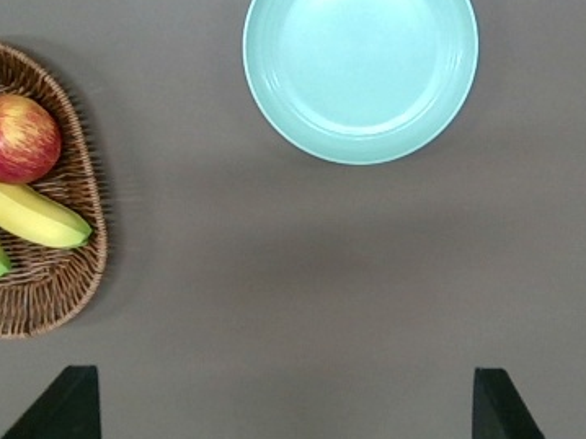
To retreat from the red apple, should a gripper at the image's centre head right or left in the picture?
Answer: Right.
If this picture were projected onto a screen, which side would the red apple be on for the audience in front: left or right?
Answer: Left.
